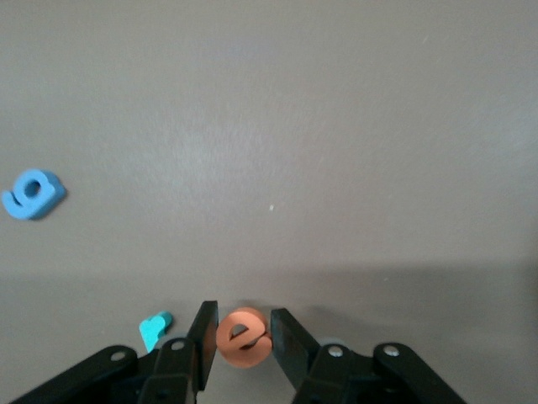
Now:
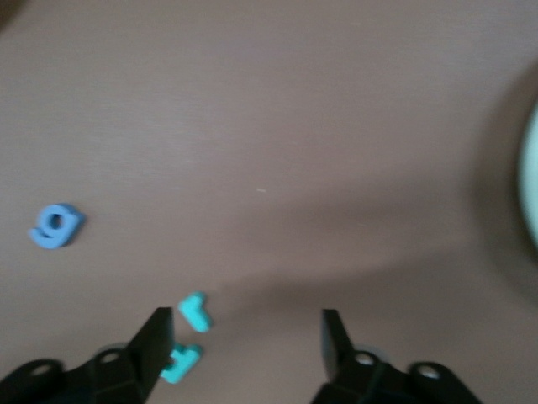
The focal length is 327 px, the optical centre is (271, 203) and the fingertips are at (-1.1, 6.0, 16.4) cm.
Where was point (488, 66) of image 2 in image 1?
out of view
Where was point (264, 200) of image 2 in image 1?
[272, 219]
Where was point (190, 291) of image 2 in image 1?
[160, 309]
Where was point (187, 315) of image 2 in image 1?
[146, 338]
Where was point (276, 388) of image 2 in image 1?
out of view
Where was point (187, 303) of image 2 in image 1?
[150, 324]
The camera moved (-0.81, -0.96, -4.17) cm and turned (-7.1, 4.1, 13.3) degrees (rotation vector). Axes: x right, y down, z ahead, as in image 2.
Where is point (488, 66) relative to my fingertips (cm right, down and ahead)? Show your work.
In image 1: out of view, so can't triangulate
Depth ≈ 20.9 cm
Right of the camera ≈ 14.1 cm
Down from the camera ≈ -8.8 cm
From the fingertips = (right, down, depth) - fingertips = (14.1, -8.8, 20.9) - (-1.1, 6.0, 16.4) = (15.2, -14.8, 4.5) cm
Between the fingers? no
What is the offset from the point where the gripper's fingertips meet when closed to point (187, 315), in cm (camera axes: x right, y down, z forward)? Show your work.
In image 1: (146, 338)
Lens distortion: small
Without the rotation = (146, 338) rotated by (7.1, -4.1, -13.3) degrees = (155, 323)
Disparity in x = 155 - 187 = -32 px
Pixels from centre = 155 - 271 = -116 px
Depth = (focal length * move right - pixels from centre * move ahead) / disparity = (327 * (-0.81) - (-116) * (-4.17)) / (-32) = (-264.87 - 483.72) / (-32) = -748.59 / (-32) = 23.4 cm
Right of the camera = (x - centre x) * depth / focal length = (187 - 271) * 23.4 / 327 = -6.0 cm
Down from the camera = (y - centre y) * depth / focal length = (315 - 203) * 23.4 / 327 = 8.0 cm
From the fingertips = (right, down, depth) - fingertips = (-6.0, 8.0, 23.4) - (-1.1, 6.0, 16.4) = (-4.9, 2.0, 7.0) cm
Between the fingers? no
